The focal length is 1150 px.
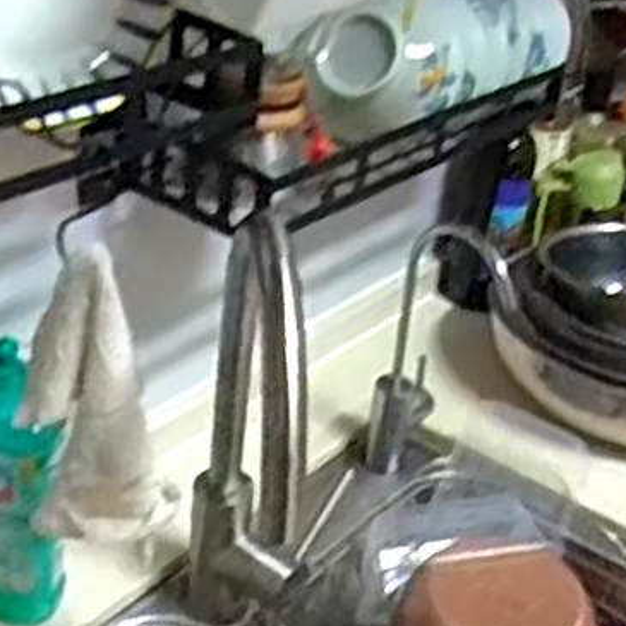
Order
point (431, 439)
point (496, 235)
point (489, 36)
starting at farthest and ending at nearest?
point (496, 235)
point (431, 439)
point (489, 36)

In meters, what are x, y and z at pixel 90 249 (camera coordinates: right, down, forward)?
(-0.121, -0.035, 0.640)

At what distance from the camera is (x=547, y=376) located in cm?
107.4

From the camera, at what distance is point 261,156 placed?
0.807 meters

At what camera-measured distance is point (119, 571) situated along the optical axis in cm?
86.6

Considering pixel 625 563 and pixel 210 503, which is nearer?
pixel 210 503

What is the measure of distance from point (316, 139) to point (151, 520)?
298 mm

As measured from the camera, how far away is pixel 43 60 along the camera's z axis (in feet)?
2.183

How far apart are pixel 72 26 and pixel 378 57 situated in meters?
0.282

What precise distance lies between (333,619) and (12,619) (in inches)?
10.22

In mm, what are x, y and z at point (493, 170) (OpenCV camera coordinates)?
(192, -152, 1216)

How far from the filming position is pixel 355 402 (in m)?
1.027

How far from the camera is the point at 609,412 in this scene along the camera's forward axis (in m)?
1.044

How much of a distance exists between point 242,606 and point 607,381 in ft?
1.244

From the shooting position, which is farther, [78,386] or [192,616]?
[192,616]

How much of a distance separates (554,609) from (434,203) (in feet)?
1.747

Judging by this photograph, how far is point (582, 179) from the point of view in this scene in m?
1.268

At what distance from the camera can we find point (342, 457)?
1.048 meters

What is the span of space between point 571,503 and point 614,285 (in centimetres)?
24.1

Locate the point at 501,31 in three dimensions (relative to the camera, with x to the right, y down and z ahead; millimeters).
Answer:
(160, -238, 957)

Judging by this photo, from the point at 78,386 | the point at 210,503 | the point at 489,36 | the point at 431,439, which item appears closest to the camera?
the point at 78,386

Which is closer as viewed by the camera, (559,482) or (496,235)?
(559,482)

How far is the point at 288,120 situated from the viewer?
0.827 m
